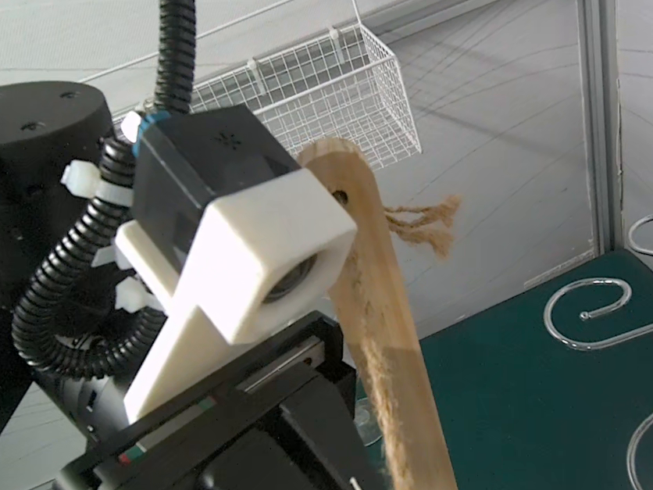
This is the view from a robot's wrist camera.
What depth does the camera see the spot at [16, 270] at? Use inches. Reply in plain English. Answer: The spot at [16, 270] sits about 7.0 inches away.
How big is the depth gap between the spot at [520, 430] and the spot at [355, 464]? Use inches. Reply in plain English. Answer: Something like 17.2 inches.
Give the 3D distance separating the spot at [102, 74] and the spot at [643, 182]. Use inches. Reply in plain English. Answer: Approximately 24.6 inches.
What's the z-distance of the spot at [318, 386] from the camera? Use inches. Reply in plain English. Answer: Estimated at 6.8 inches.
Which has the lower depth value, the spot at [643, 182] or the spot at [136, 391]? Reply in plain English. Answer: The spot at [136, 391] is nearer the lens.
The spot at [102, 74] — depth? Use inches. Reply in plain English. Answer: 21.5 inches.
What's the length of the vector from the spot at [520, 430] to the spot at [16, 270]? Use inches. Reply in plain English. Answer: Straight line: 22.2 inches.
